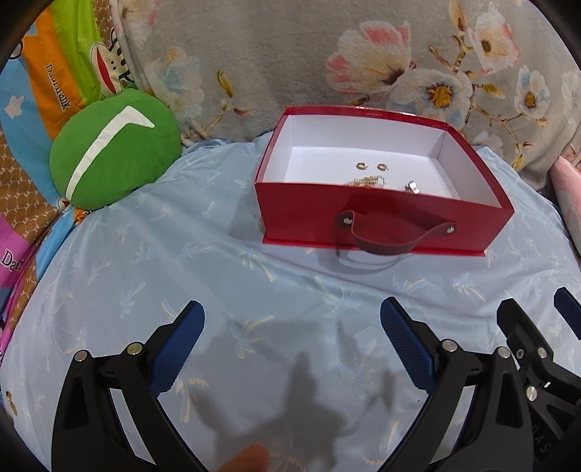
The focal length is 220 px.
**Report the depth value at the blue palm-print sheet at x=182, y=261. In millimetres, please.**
255 millimetres.

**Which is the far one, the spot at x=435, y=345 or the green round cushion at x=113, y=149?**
The green round cushion at x=113, y=149.

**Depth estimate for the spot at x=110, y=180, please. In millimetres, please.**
363 millimetres.

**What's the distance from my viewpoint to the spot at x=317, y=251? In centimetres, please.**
26.4 centimetres.

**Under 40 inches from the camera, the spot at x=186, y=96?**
Yep.

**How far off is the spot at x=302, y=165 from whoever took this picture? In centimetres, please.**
38.1 centimetres.

